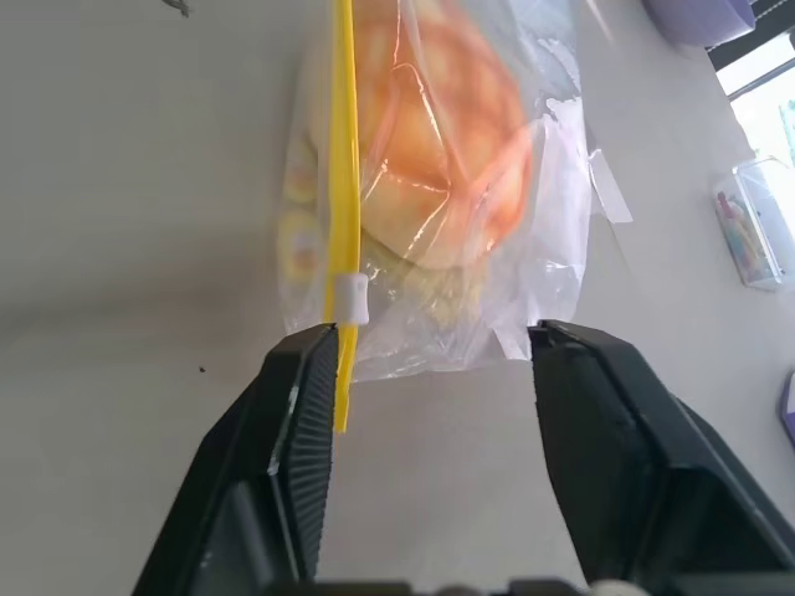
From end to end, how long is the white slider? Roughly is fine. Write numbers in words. Eleven millimetres
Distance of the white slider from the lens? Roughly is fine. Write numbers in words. One hundred five millimetres
